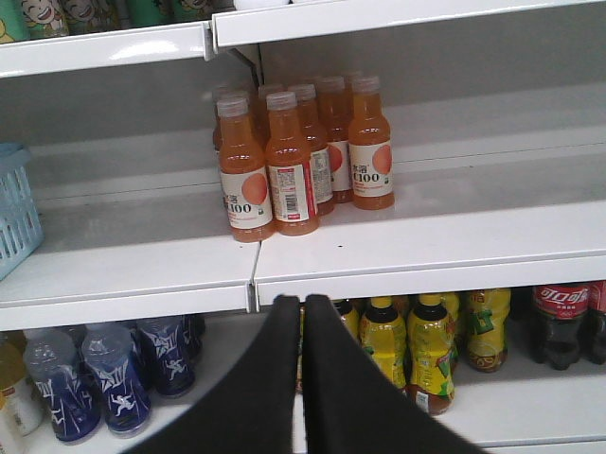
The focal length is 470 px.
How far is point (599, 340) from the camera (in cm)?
74.9
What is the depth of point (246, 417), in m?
0.066
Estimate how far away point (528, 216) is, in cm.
64.5
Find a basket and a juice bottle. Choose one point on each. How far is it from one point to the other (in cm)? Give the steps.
Basket: pixel (22, 235), depth ~ 68.4 cm
Juice bottle: pixel (289, 151), depth ~ 62.9 cm
Difference in the image plane ~ 40.4 cm
Depth difference = 68.4 - 62.9 = 5.5 cm
Straight-line distance = sqrt(difference in the image plane**2 + depth difference**2) = sqrt(40.4**2 + 5.5**2) = 40.8 cm
